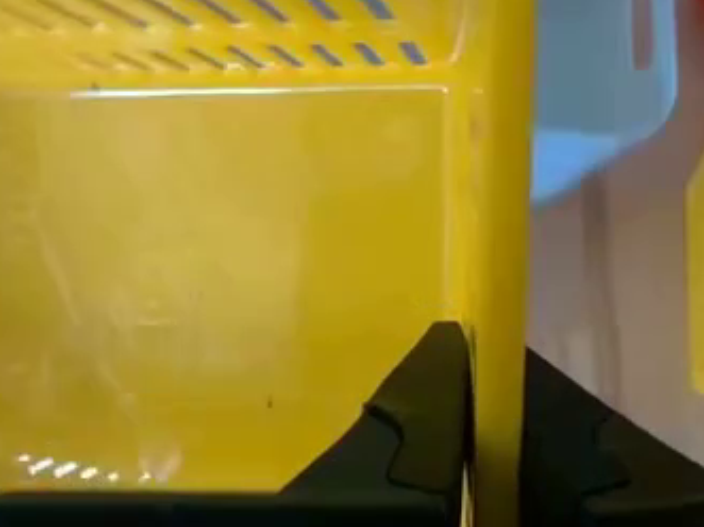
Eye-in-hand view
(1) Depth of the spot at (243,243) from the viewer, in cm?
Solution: approximately 13.9 centimeters
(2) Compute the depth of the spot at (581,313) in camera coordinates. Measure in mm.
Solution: approximately 278 millimeters
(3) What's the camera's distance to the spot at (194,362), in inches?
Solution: approximately 5.7 inches
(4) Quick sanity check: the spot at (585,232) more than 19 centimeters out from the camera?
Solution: yes
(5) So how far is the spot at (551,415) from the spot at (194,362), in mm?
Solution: approximately 89 millimeters
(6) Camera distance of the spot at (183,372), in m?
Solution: approximately 0.145 meters
